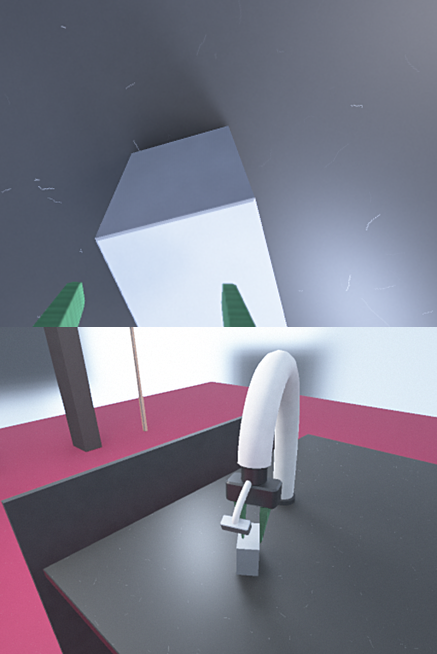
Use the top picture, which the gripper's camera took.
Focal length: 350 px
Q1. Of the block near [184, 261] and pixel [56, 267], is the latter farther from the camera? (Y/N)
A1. Y

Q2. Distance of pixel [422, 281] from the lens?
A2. 0.245 metres

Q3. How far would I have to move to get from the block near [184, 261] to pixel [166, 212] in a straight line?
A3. 0.019 metres

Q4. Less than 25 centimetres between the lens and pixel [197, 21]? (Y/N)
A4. Y

